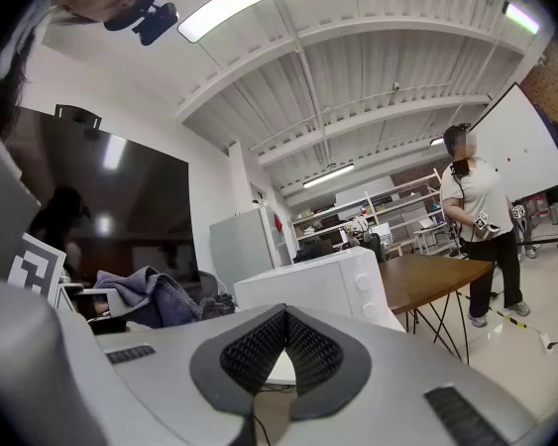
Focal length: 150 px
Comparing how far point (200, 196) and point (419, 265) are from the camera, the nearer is point (419, 265).
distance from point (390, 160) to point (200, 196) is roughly 15.2 feet
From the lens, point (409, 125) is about 7.6 feet away.
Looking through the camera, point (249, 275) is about 3.7 feet away.
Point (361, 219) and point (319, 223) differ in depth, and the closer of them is point (361, 219).
